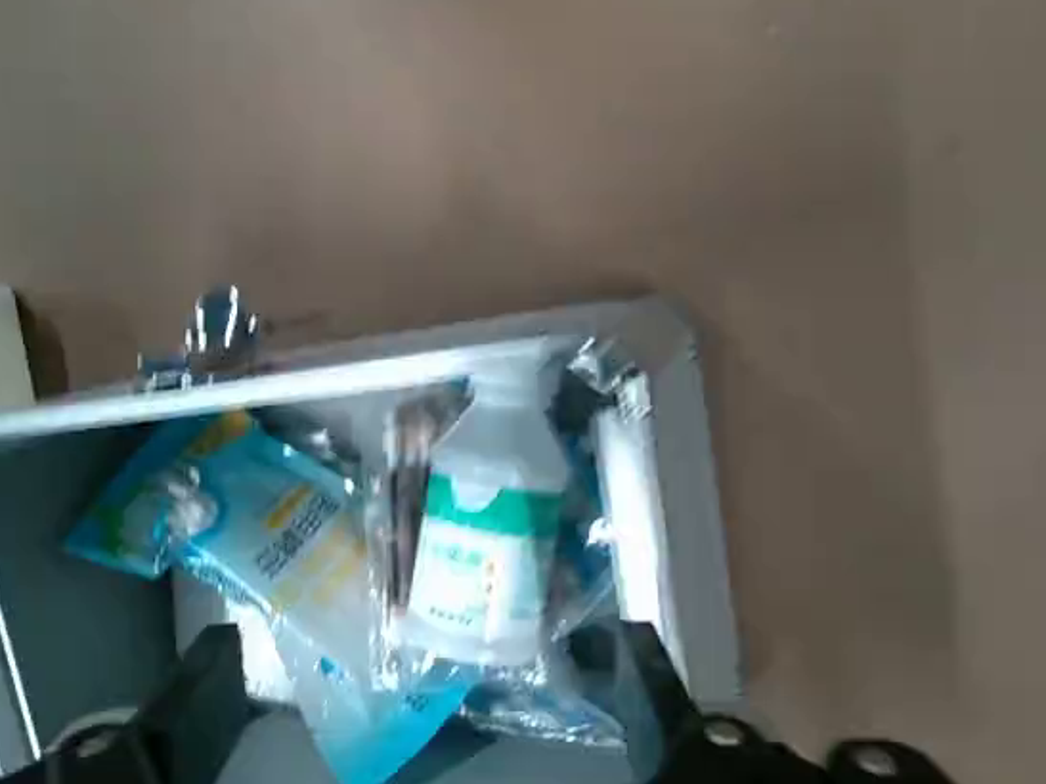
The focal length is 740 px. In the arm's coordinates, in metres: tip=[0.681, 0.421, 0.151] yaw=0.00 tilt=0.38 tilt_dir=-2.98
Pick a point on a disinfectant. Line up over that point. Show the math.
Disinfectant: pixel (482, 544)
Spot straight below the gripper: (541, 517)
Offset right in the picture ~ -0.015 m
Offset up in the picture ~ -0.007 m
Picture right, in the arm's axes = (cos(yaw), sin(yaw)) = (cos(0.00), sin(0.00)) = (1.000, 0.000)
Picture up, in the arm's axes = (-sin(yaw), cos(yaw)) = (0.000, 1.000)
Move = offset right * picture right + offset up * picture up = -0.015 * (1.000, 0.000) + (-0.007) * (0.000, 1.000) = (-0.015, -0.007) m
Goal = tip + move = (0.681, 0.421) + (-0.015, -0.007) = (0.666, 0.414) m
Distance to move = sqrt((-0.015)**2 + (-0.007)**2) = 0.017 m
Lined up before moving (within 0.02 m)? 0.017 < 0.02, so yes
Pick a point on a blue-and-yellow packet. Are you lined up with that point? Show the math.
Blue-and-yellow packet: pixel (253, 524)
Spot straight below the gripper: (541, 517)
Offset right in the picture ~ -0.123 m
Offset up in the picture ~ -0.026 m
Picture right, in the arm's axes = (cos(yaw), sin(yaw)) = (cos(0.00), sin(0.00)) = (1.000, 0.000)
Picture up, in the arm's axes = (-sin(yaw), cos(yaw)) = (0.000, 1.000)
Move = offset right * picture right + offset up * picture up = -0.123 * (1.000, 0.000) + (-0.026) * (0.000, 1.000) = (-0.123, -0.026) m
Goal = tip + move = (0.681, 0.421) + (-0.123, -0.026) = (0.558, 0.395) m
Distance to move = sqrt((-0.123)**2 + (-0.026)**2) = 0.126 m
Lined up (within 0.02 m)? 0.126 >= 0.02, so no
